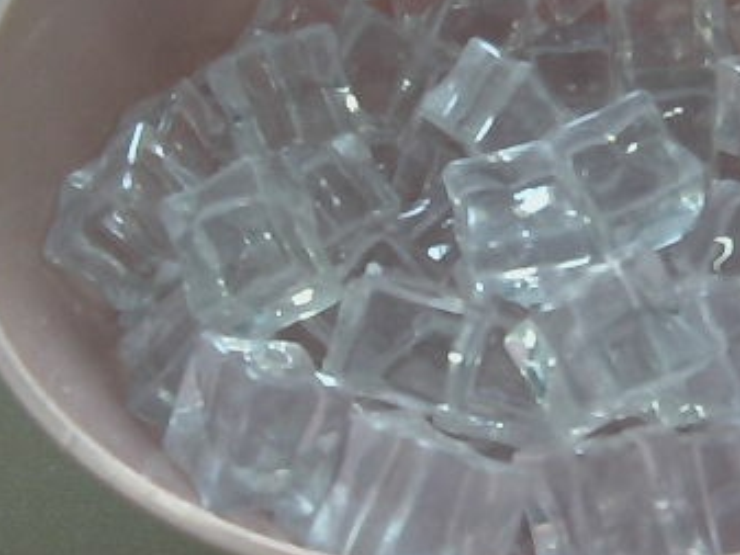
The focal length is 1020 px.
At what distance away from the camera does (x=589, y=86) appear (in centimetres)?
22.2

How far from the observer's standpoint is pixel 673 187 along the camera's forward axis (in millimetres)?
188

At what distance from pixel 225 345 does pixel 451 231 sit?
2.02 inches

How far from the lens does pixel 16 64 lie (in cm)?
19.7

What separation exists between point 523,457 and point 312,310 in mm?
48

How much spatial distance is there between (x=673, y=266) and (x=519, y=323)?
0.03 m

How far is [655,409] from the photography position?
0.525 feet

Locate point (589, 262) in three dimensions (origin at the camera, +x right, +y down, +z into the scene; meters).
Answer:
(0.039, -0.003, 0.180)

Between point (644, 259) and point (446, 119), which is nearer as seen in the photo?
point (644, 259)

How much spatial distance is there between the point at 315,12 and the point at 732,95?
9.2 centimetres

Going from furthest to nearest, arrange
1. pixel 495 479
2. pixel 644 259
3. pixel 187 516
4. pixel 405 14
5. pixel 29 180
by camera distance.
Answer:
pixel 405 14, pixel 29 180, pixel 644 259, pixel 495 479, pixel 187 516

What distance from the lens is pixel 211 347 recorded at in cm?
17.3

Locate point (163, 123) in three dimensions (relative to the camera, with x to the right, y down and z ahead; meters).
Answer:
(-0.041, -0.031, 0.209)

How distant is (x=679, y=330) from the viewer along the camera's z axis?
0.16m

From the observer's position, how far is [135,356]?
0.614 feet

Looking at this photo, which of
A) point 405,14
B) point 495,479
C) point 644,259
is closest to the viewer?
point 495,479

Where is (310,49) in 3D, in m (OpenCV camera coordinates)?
(-0.012, -0.048, 0.217)

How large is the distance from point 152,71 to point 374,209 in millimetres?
59

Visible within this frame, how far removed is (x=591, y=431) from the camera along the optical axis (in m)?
0.16

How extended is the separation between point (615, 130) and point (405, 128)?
47mm

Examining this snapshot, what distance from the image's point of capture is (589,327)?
0.17 metres

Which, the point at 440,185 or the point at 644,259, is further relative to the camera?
the point at 440,185
